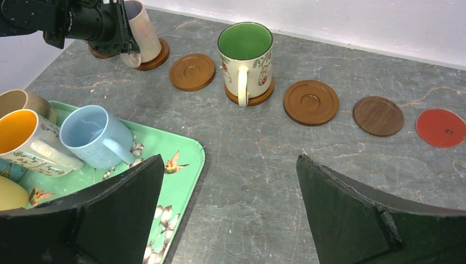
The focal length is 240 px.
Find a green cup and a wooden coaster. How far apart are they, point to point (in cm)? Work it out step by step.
Green cup: at (245, 61), depth ≈ 40.7 cm
Wooden coaster: at (160, 59), depth ≈ 59.1 cm
Offset in the image plane ≈ 21.1 cm
Depth offset = 59.1 - 40.7 = 18.4 cm
Total distance = sqrt(offset in the image plane^2 + depth offset^2) = sqrt(21.1^2 + 18.4^2) = 28.0 cm
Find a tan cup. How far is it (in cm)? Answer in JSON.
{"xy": [17, 101], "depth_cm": 48.2}
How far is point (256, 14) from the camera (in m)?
0.61
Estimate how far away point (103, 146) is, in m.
0.41
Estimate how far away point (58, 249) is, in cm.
6.2
